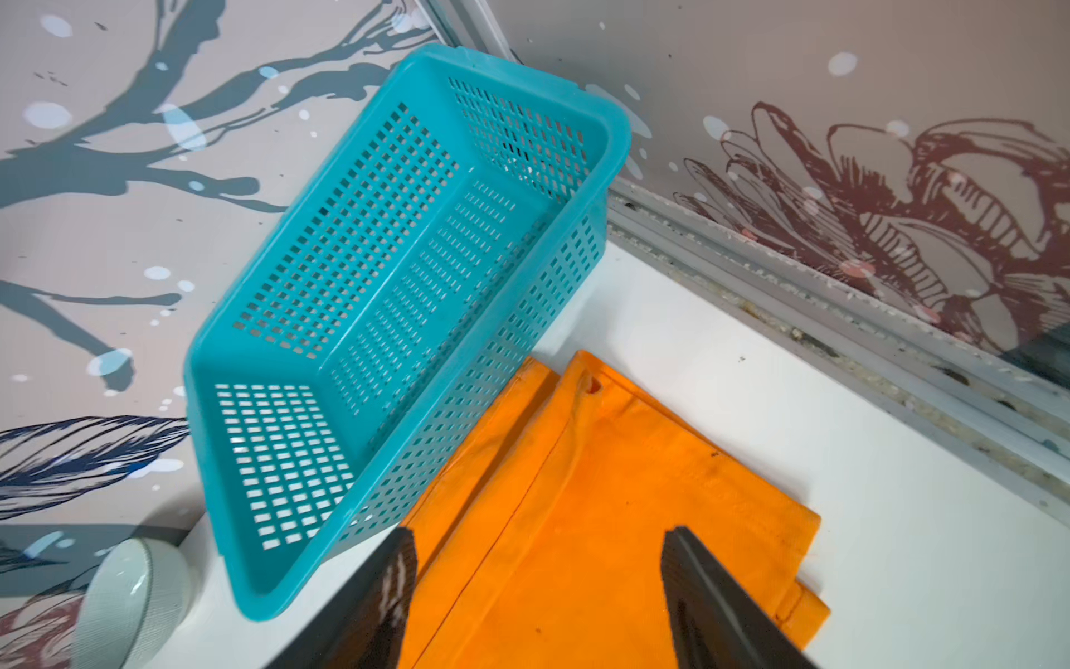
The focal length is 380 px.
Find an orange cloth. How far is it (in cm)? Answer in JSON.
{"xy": [540, 521], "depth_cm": 26.4}
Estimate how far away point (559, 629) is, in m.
0.239
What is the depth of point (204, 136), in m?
0.312
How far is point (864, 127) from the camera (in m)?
0.177
